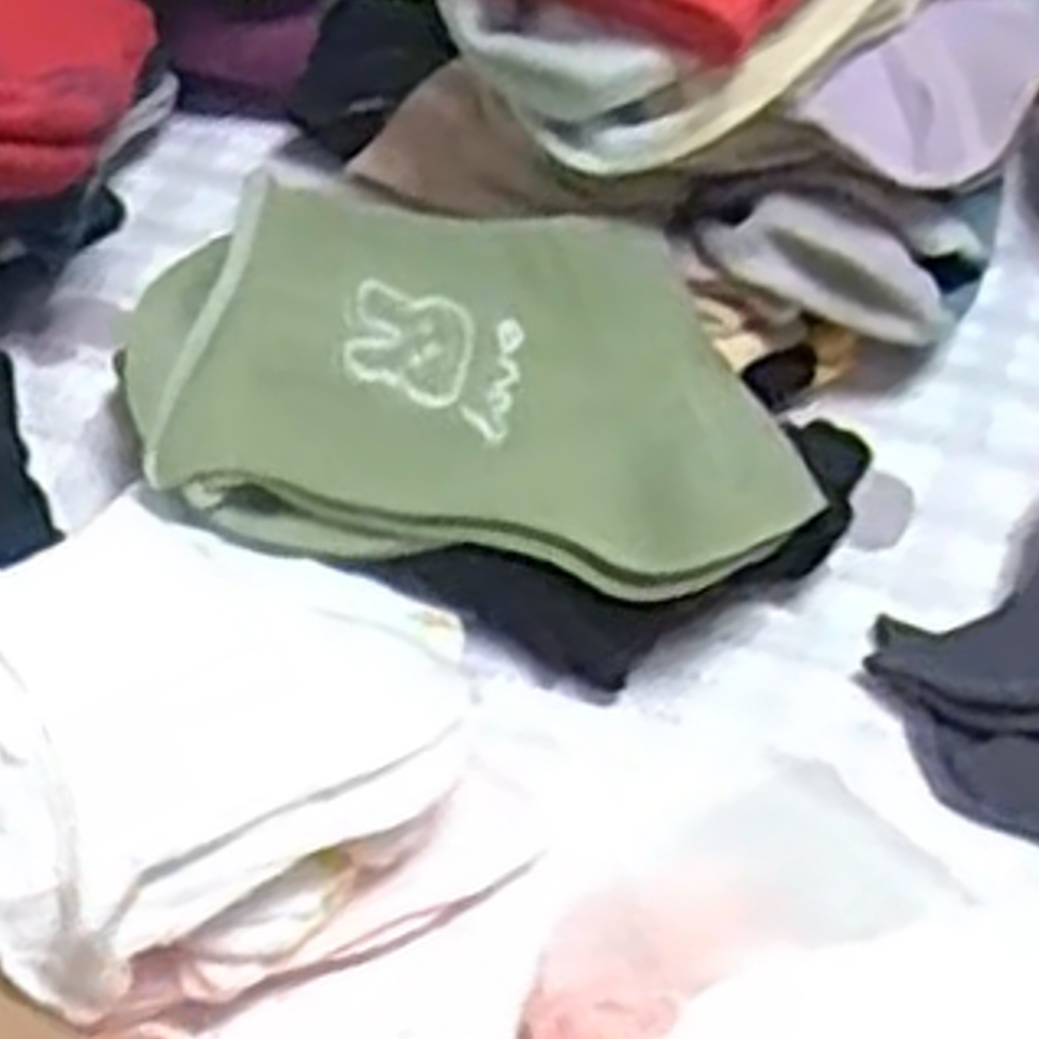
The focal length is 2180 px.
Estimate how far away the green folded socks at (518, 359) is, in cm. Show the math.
Opposite edges: (120, 391), (828, 502)
Real size: about 15.2 cm
Size in the image = sqrt((828 - 120)^2 + (502 - 391)^2) = 717 px
Depth = focal length * real size / size in the image = 2180 * 15.2 / 717 = 46.2 cm
